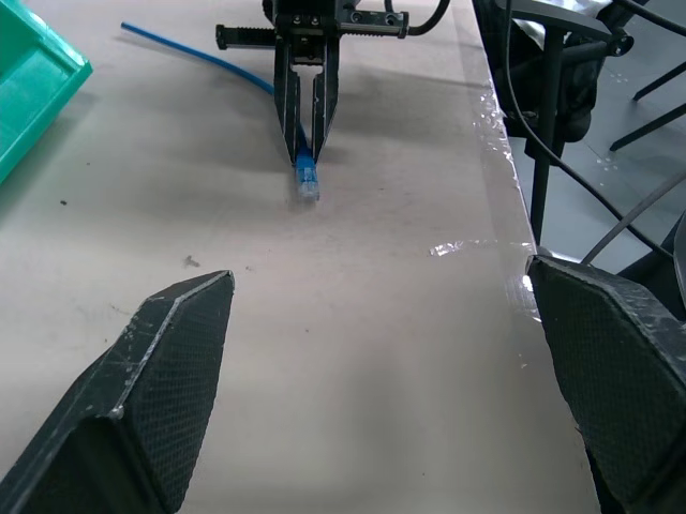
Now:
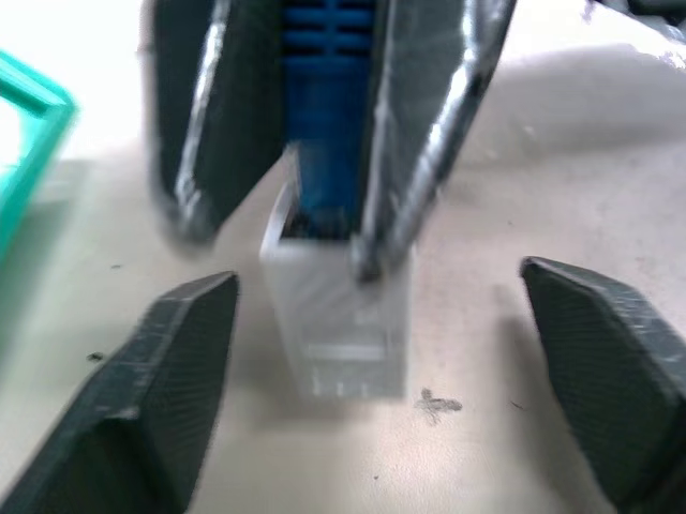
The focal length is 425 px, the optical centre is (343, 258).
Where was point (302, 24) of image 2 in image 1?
moved
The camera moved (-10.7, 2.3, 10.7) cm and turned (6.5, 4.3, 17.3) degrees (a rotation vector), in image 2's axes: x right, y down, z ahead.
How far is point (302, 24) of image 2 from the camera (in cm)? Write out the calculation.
Same point in image 1: it moved, so can't triangulate
Estimated depth: about 6.0 cm
